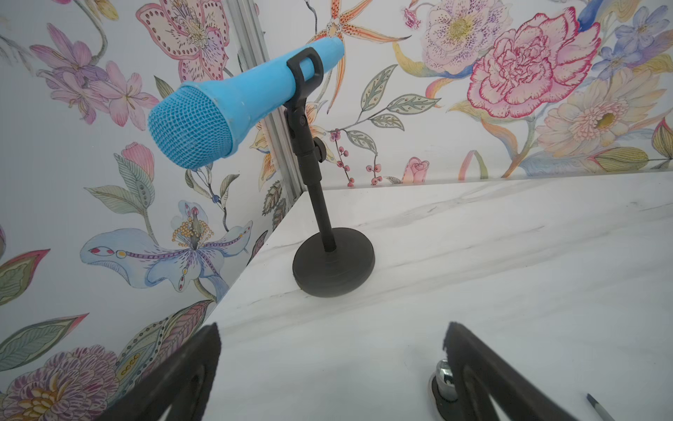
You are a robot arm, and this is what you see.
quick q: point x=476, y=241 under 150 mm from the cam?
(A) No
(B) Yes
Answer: (A)
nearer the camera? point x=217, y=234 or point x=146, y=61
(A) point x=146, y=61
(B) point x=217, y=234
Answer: (A)
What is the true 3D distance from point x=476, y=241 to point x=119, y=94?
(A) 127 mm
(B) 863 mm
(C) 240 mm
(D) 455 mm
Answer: (D)
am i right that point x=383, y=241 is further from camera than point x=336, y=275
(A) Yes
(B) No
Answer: (A)
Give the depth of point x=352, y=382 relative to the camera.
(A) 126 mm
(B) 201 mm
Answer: (B)
